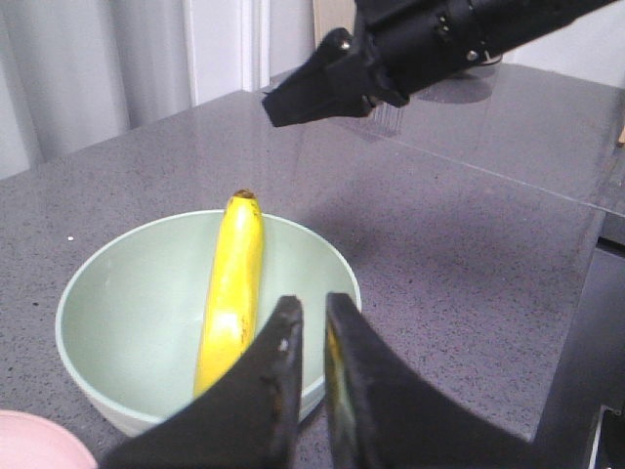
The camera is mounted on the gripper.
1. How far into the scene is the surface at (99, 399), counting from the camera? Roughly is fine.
10 inches.
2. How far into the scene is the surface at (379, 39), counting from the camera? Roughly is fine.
11 inches.
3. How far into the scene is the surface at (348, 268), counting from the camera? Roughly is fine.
14 inches.
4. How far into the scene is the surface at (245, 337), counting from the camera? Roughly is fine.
13 inches.
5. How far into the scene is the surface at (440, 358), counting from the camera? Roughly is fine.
16 inches.
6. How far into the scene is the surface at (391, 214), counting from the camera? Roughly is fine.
23 inches.
